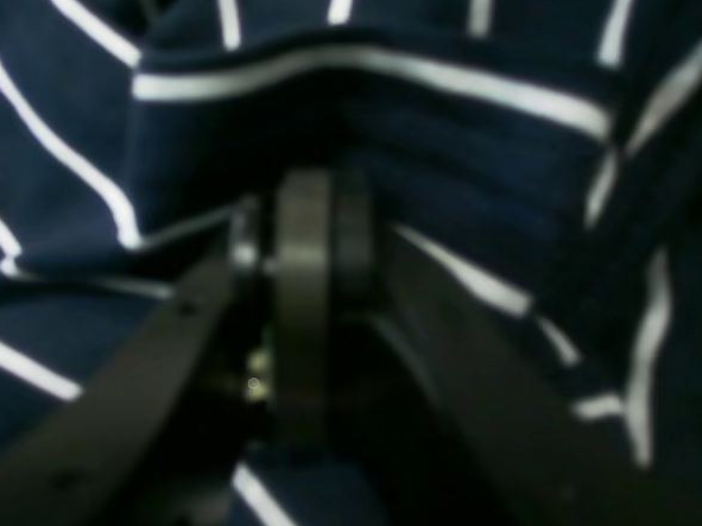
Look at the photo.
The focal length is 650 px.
Input: Ranking the spot at pixel 118,405 and the spot at pixel 662,100 by distance from the camera, which comes out farther?
Output: spot at pixel 662,100
Input: For this image, determine the depth of the spot at pixel 120,436. Use centimetres. Digits only.
Output: 6
Input: how far away is the spot at pixel 618,315 from the camera in this shot
Use centimetres. Digits only.
Output: 11
Input: How far is the spot at pixel 599,280 from me, looking through this camera? Use centimetres. Digits only.
Output: 11
Input: The spot at pixel 397,202 and the spot at pixel 662,100: distance? Use centimetres. Digits only.
Output: 5
